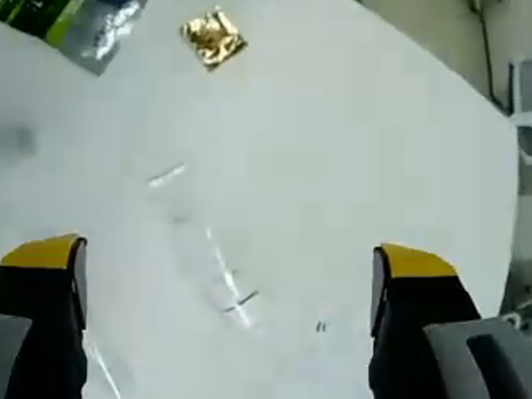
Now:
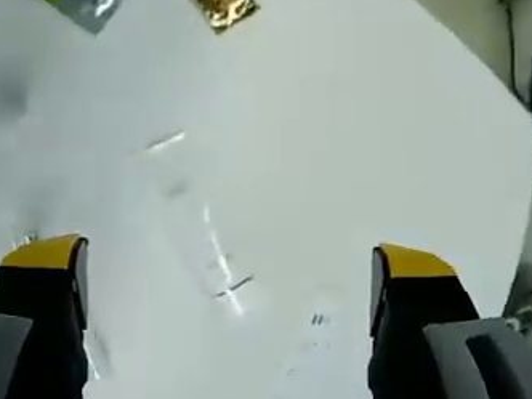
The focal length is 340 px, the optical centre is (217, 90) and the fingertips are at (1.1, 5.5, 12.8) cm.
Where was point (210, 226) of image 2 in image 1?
[213, 243]
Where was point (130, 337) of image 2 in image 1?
[143, 352]
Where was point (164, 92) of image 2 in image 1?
[164, 127]
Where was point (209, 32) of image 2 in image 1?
[202, 69]
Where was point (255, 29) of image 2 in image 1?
[246, 64]
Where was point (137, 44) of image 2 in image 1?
[136, 83]
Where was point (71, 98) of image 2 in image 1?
[77, 137]
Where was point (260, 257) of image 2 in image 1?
[265, 271]
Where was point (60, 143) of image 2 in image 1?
[69, 179]
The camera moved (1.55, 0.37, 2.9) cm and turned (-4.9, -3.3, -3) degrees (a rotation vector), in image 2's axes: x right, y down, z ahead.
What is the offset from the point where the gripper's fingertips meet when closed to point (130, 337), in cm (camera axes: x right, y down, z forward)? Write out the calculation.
Match in image 1: (143, 352)
Lens distortion: too large to triangulate
Estimated depth ~ 26.5 cm
Right of the camera ~ -8.7 cm
Down from the camera ~ 24.7 cm
From the fingertips = (right, down, depth) - fingertips = (-8.7, 24.7, 26.5) - (1.1, 5.5, 12.8) = (-9.8, 19.2, 13.7) cm
Between the fingers? no
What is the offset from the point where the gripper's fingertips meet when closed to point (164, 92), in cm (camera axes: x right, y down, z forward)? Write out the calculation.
Match in image 1: (164, 127)
Lens distortion: small
With the camera's turn undone = (164, 127) rotated by (4.9, 3.3, 3) degrees = (183, 95)
Shift in x = 183 - 164 = 19 px
Pixels from centre = 183 - 217 = -34 px
Depth = (focal length * move right - pixels from centre * move ahead) / shift = (340 * 1.55 - (-34) * 2.9) / 19 = (527 - (-98.6)) / 19 = 625.6 / 19 = 32.9 cm
Right of the camera = (x - centre x) * depth / focal length = (164 - 217) * 32.9 / 340 = -5.1 cm
Down from the camera = (y - centre y) * depth / focal length = (92 - 90) * 32.9 / 340 = 0.2 cm
From the fingertips = (right, down, depth) - fingertips = (-5.1, 0.2, 32.9) - (1.1, 5.5, 12.8) = (-6.2, -5.3, 20.1) cm
Between the fingers? no
